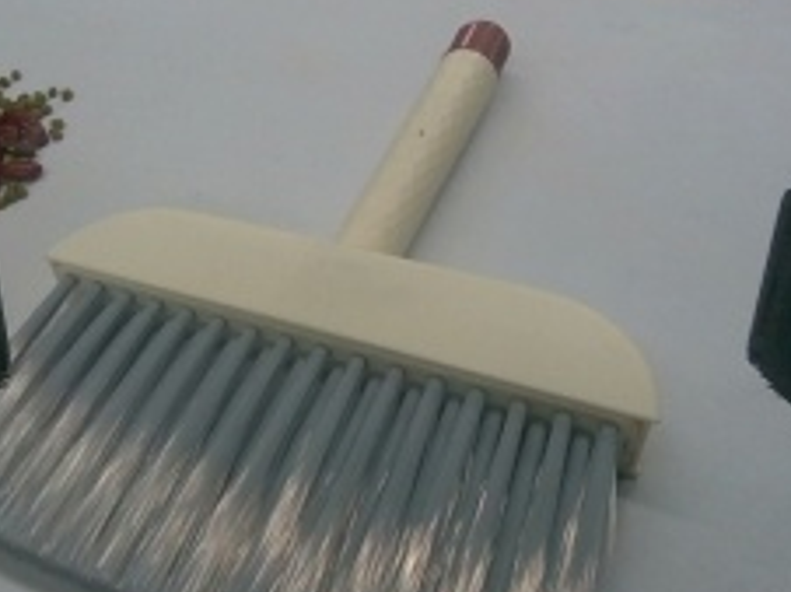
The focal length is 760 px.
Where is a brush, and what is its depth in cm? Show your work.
Position in the image: (309, 432)
Edges: (10, 548), (581, 308)
Size in the image = √((581 − 10)² + (548 − 308)²) = 619 px
Actual size ≈ 14.1 cm
Distance from the camera = focal length × actual size / size in the image = 760 × 14.1 / 619 = 17.3 cm
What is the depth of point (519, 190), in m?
0.253
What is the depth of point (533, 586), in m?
0.153
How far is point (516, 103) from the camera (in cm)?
29.5
